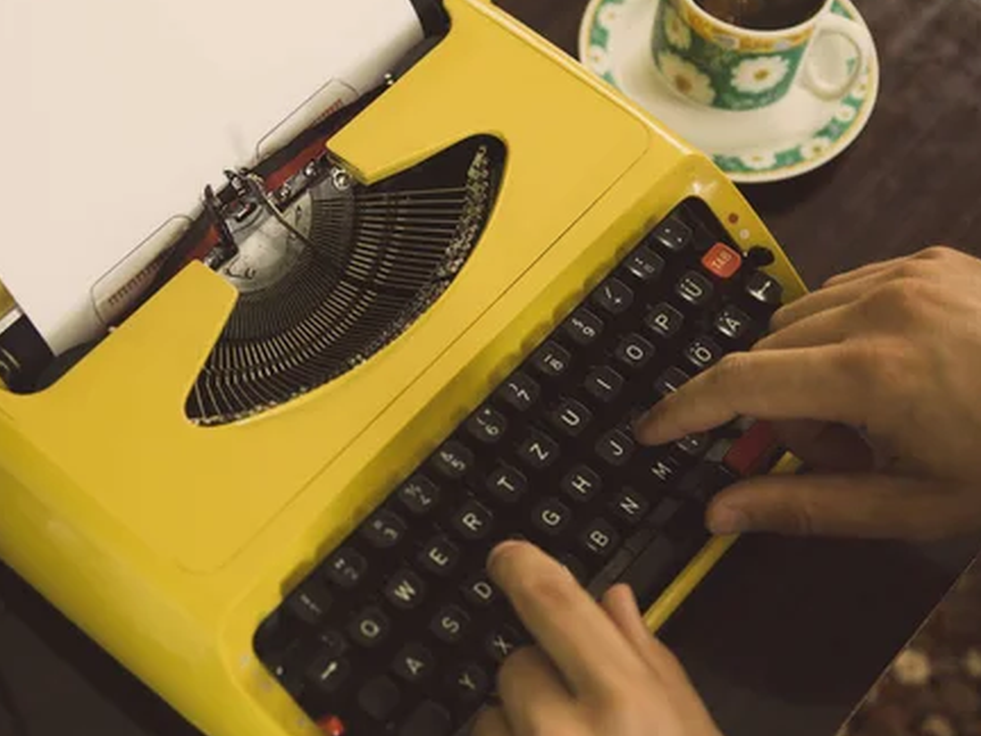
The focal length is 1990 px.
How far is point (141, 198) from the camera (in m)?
0.79
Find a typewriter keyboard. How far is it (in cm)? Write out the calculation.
Pixel: (537, 487)
Opposite edges: (323, 728), (764, 251)
Size in pixels = √((764 − 323)² + (728 − 251)²) = 650 px
Physical size ≈ 26.3 cm
Distance = focal length × physical size ÷ size in pixels = 1990 × 26.3 ÷ 650 = 80.5 cm
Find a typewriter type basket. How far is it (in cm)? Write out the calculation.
Pixel: (350, 280)
Opposite edges: (196, 421), (500, 146)
Size in pixels = √((500 − 196)² + (421 − 146)²) = 410 px
Physical size ≈ 17.6 cm
Distance = focal length × physical size ÷ size in pixels = 1990 × 17.6 ÷ 410 = 85.4 cm
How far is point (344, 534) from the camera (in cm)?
78.7
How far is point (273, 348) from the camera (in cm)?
83.9
